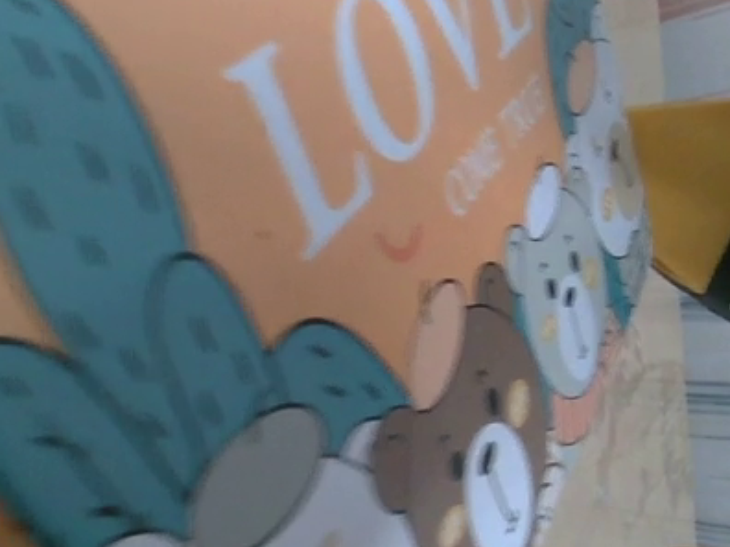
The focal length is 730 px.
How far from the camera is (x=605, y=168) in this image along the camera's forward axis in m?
0.175

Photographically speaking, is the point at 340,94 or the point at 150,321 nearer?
the point at 150,321

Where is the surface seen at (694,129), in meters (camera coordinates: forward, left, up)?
(0.215, -0.090, 0.039)

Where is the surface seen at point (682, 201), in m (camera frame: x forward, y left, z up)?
(0.219, -0.090, 0.020)

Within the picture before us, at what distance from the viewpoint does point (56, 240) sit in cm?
6.3

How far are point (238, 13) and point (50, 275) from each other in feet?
0.129

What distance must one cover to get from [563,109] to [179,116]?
0.102m

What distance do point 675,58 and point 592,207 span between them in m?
0.470

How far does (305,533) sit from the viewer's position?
0.084m

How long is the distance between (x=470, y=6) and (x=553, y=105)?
0.034 meters

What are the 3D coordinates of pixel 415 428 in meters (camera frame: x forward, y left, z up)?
(0.105, -0.007, -0.022)

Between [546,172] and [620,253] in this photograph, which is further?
[620,253]

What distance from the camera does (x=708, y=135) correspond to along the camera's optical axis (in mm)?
215

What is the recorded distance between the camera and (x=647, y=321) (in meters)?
0.460

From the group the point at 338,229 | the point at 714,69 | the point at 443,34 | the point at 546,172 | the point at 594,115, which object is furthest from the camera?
the point at 714,69

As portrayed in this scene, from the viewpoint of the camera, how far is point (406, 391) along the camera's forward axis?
0.104m

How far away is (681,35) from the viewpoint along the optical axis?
1.880ft

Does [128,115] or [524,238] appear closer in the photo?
[128,115]

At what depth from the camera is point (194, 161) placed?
0.077 m

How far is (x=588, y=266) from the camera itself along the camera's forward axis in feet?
0.533

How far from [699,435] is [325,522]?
1.908ft

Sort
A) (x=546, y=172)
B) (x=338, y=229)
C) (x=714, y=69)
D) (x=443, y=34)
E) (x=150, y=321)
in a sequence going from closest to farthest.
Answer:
(x=150, y=321) → (x=338, y=229) → (x=443, y=34) → (x=546, y=172) → (x=714, y=69)
